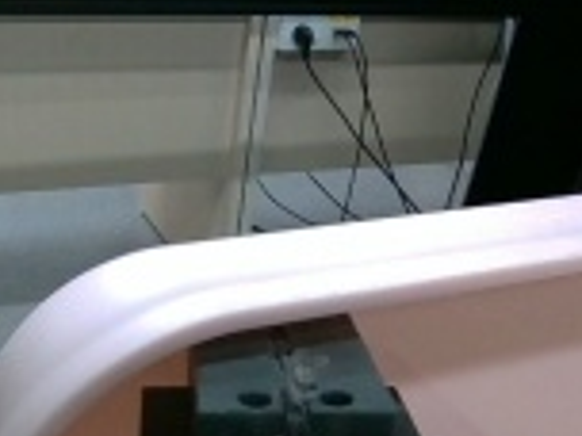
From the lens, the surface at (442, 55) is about 1.74 metres away.
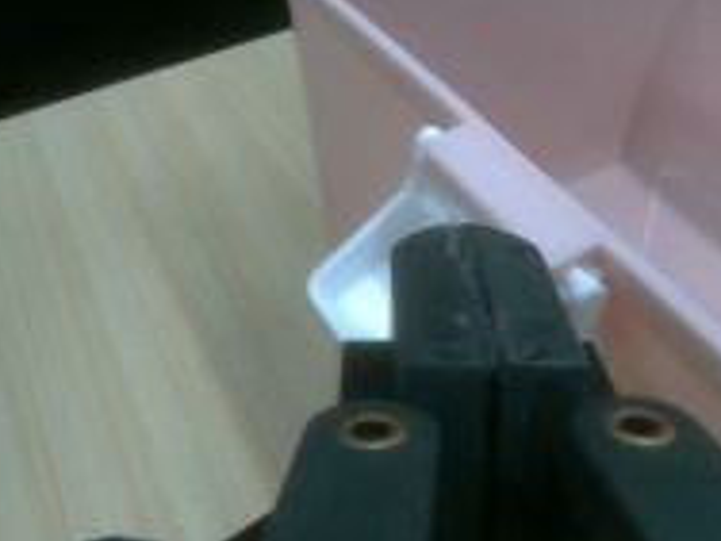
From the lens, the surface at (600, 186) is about 0.30 metres away.
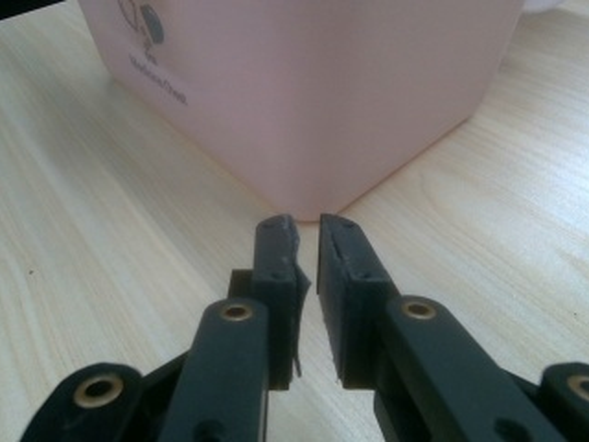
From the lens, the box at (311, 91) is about 0.13 metres away.
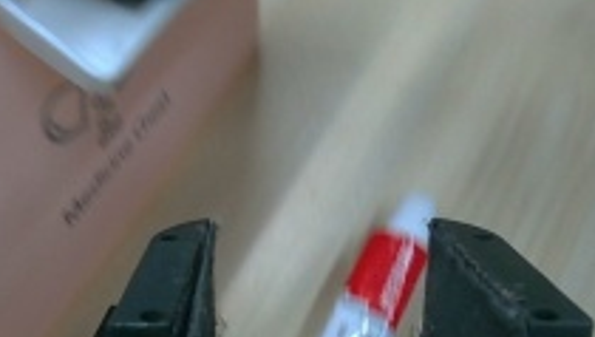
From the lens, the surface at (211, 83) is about 0.23 metres away.
